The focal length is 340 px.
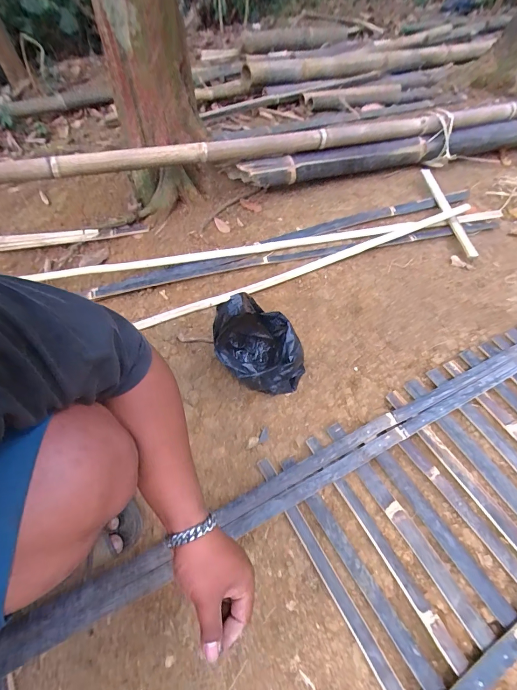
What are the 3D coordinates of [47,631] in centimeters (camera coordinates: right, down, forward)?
(-29.3, 39.8, 47.4)

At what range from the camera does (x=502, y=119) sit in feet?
3.798

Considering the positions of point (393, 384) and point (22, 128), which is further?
point (22, 128)

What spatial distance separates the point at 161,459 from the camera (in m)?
0.352

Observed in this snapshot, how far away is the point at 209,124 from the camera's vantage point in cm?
146.2

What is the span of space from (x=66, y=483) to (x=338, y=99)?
1705 millimetres

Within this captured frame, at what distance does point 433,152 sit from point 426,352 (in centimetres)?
74.6

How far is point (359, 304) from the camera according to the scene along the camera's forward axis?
85.3 cm

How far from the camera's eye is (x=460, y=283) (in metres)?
0.916

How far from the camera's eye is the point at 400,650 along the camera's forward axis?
1.582ft

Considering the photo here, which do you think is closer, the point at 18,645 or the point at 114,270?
the point at 18,645

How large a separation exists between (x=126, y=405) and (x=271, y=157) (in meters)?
0.878

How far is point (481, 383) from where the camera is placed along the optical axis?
72.5cm

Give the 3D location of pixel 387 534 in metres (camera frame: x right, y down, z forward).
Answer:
(0.218, 0.321, 0.579)

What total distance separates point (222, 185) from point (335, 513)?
0.930 m

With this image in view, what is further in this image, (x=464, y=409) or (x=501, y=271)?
(x=501, y=271)

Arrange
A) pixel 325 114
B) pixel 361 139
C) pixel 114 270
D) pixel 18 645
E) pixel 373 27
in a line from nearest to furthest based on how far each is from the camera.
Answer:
pixel 18 645 → pixel 114 270 → pixel 361 139 → pixel 325 114 → pixel 373 27

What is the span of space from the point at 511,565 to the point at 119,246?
3.719 feet

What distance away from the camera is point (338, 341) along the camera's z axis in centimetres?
79.7

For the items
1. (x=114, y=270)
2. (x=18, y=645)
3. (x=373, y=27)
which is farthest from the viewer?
(x=373, y=27)

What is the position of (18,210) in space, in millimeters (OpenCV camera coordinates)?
(-822, -459, 1168)

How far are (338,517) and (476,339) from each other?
545 mm

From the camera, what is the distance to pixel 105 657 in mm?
480
